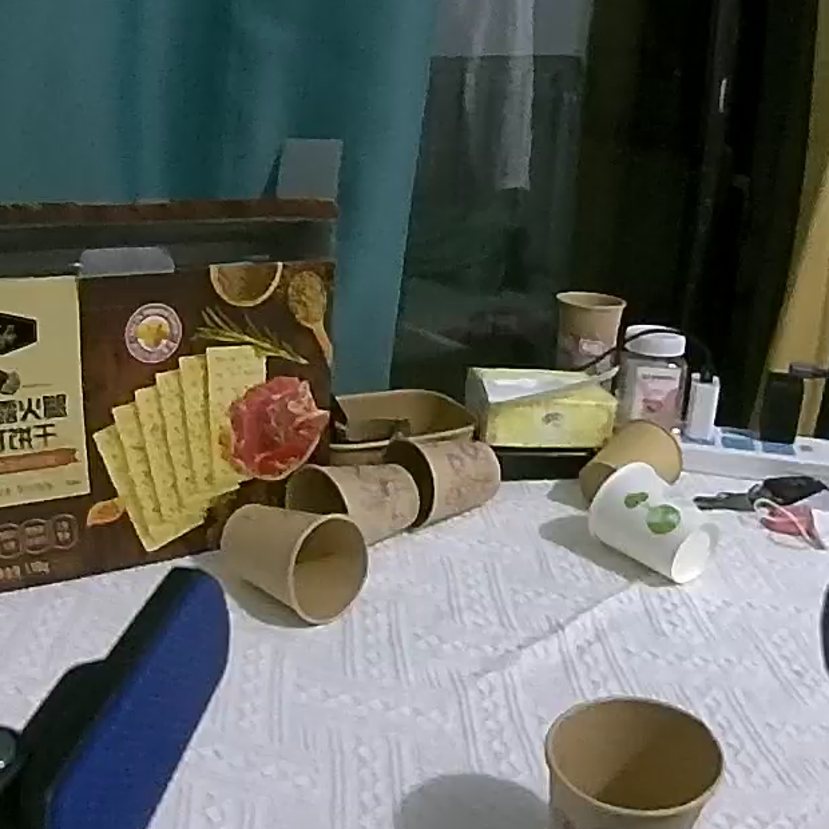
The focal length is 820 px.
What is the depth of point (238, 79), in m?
0.629
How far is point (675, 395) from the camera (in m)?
0.875
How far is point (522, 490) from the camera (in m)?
0.746
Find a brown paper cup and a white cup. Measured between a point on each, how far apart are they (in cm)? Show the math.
Brown paper cup: pixel (631, 768), depth ≈ 33.6 cm
White cup: pixel (638, 514), depth ≈ 60.4 cm
Difference in the image plane ≈ 7.6 cm
Depth difference = 60.4 − 33.6 = 26.8 cm
Straight-line distance = √(difference in the image plane² + depth difference²) = √(7.6² + 26.8²) = 27.9 cm
